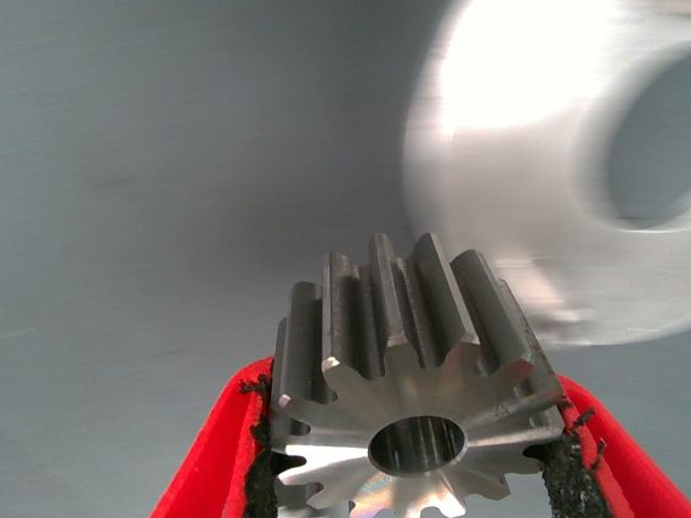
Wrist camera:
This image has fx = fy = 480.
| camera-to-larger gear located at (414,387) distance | 0.070 meters |
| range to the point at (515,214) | 0.126 meters |
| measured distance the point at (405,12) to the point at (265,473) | 0.097 meters |
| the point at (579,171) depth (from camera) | 0.126 meters |
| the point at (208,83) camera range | 0.109 meters |
